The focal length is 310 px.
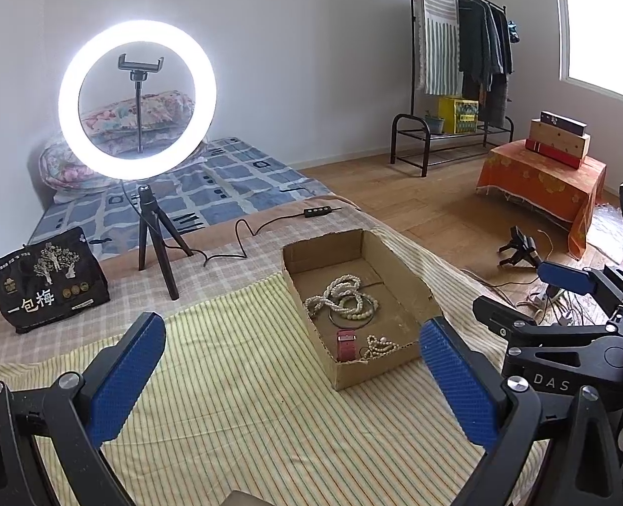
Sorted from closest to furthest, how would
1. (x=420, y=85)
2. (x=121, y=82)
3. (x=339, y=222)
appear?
1. (x=339, y=222)
2. (x=121, y=82)
3. (x=420, y=85)

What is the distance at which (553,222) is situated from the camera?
1.339 metres

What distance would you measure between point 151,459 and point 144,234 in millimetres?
409

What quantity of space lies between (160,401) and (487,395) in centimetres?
38.9

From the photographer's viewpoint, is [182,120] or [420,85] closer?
[182,120]

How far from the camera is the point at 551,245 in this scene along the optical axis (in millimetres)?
1193

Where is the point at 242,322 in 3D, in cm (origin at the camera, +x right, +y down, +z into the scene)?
(-10.5, 10.9, 45.9)

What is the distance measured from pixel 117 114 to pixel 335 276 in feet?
3.363

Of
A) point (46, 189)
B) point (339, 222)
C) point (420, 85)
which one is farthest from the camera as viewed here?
point (420, 85)

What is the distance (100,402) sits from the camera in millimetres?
63

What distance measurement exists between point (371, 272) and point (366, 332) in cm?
14.3

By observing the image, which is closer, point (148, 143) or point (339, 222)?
point (339, 222)

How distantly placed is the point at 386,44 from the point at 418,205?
1.313 meters

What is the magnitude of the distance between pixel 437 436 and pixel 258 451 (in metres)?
0.207

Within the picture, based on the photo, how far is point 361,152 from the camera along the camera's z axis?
222.4cm

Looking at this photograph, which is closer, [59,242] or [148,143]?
[59,242]

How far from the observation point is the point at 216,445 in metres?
0.292

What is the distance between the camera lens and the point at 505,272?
1.049m

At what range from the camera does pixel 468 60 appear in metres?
1.742

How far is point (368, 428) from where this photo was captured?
0.314m

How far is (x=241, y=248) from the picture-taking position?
62.5 centimetres

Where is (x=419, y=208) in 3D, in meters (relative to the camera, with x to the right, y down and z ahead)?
(0.566, -0.226, 1.522)

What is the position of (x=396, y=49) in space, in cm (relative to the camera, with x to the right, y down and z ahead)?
(68.5, -153.1, 191.1)
